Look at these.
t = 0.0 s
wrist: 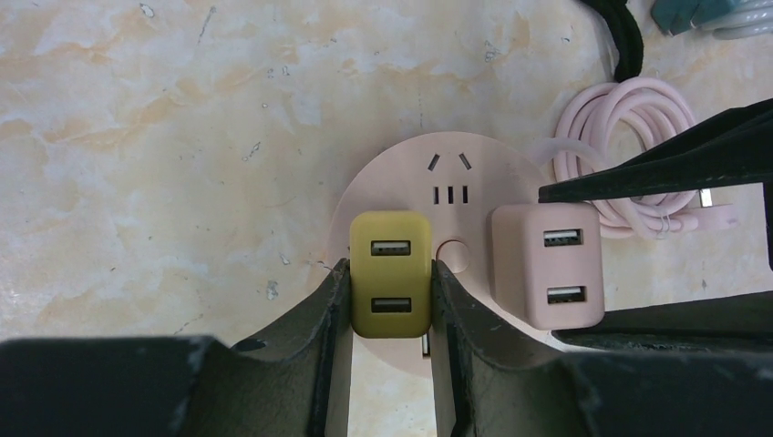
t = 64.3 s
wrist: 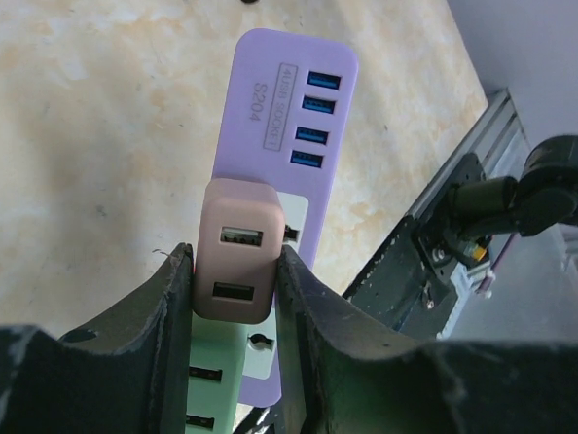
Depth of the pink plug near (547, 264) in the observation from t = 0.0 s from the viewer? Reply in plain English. The distance from the camera to the pink plug near (547, 264) in the observation from t = 0.0 s is 12.2 centimeters.
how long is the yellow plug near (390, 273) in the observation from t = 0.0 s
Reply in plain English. The longest visible dimension of the yellow plug near (390, 273) in the observation from t = 0.0 s is 3.9 centimeters.
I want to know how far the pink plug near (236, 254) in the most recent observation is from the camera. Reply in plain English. The range from the camera to the pink plug near (236, 254) in the most recent observation is 12.8 centimeters.
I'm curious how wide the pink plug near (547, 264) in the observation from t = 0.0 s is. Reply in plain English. The breadth of the pink plug near (547, 264) in the observation from t = 0.0 s is about 3.7 centimeters.
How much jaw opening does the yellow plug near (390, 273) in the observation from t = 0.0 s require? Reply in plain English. The width across the yellow plug near (390, 273) in the observation from t = 0.0 s works out to 2.5 centimeters.
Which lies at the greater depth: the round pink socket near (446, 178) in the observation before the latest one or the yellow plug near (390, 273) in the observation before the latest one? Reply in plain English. Of the round pink socket near (446, 178) in the observation before the latest one and the yellow plug near (390, 273) in the observation before the latest one, the one with the larger depth is the round pink socket.
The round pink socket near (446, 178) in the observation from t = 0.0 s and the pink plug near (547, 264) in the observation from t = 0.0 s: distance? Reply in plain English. The distance of the round pink socket near (446, 178) in the observation from t = 0.0 s from the pink plug near (547, 264) in the observation from t = 0.0 s is about 5.9 centimeters.
